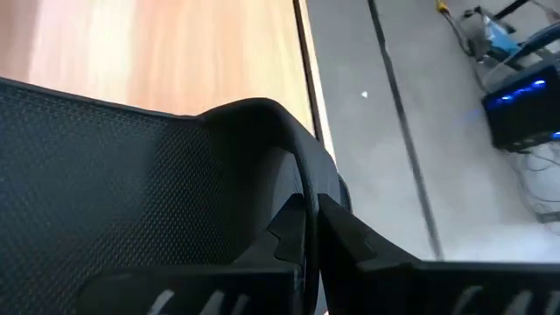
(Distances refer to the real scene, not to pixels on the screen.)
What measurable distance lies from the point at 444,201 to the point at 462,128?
2.338ft

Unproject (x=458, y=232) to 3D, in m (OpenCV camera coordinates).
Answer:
(1.081, 0.466, 1.754)

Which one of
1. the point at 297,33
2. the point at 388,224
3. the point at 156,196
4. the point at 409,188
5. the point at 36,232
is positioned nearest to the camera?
the point at 36,232

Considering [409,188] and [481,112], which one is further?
[481,112]

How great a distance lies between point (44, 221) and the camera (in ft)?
0.409

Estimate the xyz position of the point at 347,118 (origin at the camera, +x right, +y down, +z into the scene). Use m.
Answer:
(0.364, -0.230, 1.665)

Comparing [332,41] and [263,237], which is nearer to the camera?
[263,237]

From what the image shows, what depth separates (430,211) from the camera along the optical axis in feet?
5.582

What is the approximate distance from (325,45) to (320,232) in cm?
185.8

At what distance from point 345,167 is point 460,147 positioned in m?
1.092

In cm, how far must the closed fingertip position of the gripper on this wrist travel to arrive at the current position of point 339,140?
150.9

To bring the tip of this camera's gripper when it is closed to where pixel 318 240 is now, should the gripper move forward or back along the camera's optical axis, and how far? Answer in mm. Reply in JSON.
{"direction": "back", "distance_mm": 21}

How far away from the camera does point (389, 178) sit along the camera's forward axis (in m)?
1.662

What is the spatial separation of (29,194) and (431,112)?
226.9cm

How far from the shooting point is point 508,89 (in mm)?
2247

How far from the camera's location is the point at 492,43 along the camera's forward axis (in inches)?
98.25

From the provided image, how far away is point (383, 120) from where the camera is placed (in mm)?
1805

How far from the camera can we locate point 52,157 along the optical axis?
136mm

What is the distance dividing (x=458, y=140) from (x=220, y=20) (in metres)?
2.259

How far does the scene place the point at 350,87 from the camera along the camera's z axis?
1762 mm

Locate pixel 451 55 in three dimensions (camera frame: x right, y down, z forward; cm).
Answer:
(143.4, -88.8, 243.8)

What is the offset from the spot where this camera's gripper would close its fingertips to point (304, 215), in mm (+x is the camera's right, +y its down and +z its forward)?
(-5, -1, -24)

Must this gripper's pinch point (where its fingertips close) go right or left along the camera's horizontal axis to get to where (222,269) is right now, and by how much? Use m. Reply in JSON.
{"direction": "left", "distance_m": 0.019}

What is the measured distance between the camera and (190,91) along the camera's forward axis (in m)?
0.209

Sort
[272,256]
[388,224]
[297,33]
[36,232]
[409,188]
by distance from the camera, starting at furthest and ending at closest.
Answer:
[409,188] → [388,224] → [297,33] → [36,232] → [272,256]

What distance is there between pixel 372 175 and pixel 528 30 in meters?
2.869

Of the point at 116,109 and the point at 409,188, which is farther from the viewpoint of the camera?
the point at 409,188
